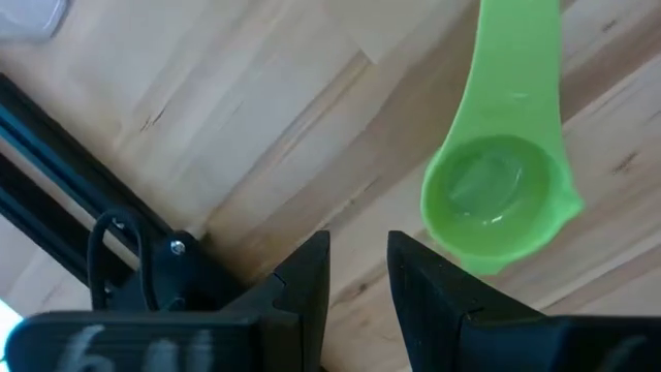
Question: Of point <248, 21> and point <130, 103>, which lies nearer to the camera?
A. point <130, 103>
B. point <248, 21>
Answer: B.

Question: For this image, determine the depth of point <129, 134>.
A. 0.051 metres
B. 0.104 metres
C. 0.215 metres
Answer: C.

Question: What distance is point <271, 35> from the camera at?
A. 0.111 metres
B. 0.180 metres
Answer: B.

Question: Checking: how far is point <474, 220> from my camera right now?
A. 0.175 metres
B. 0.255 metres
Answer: A.

